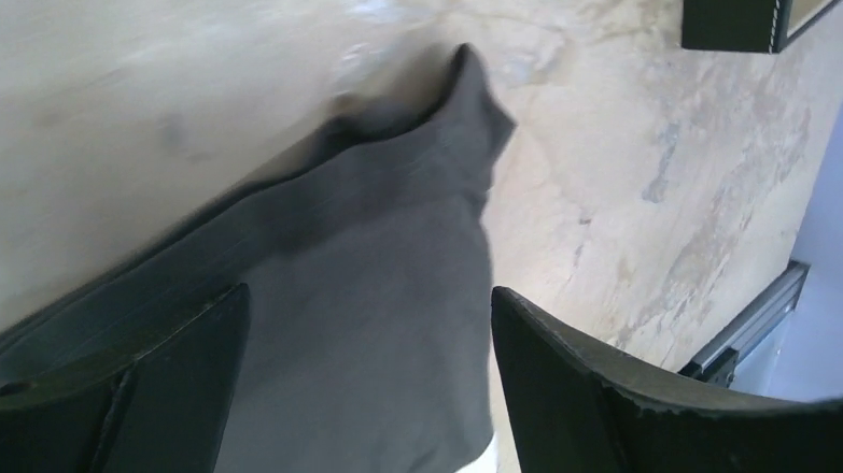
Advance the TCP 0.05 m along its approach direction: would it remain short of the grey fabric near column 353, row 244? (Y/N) N
